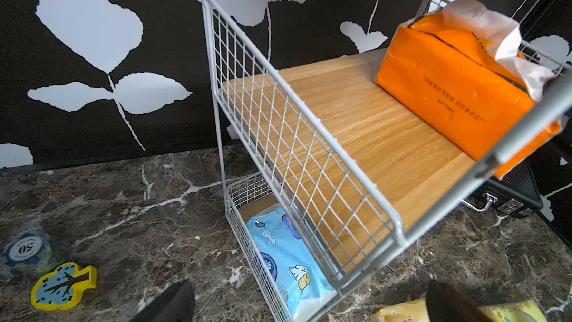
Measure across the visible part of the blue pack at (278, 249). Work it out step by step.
Physical size ≈ 12.5 cm
Edge pixels: (258, 216), (310, 298)
Apparent size = √((310 − 258)² + (298 − 216)²) = 97 px
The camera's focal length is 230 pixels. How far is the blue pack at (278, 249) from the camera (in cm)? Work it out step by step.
Distance = focal length × physical size ÷ apparent size = 230 × 12.5 ÷ 97 = 29.6 cm
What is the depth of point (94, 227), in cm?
33.8
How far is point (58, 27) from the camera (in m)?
0.28
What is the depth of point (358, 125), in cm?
21.6
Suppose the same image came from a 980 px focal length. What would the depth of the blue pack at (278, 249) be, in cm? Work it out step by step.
Distance = focal length × physical size ÷ apparent size = 980 × 12.5 ÷ 97 = 126.3 cm
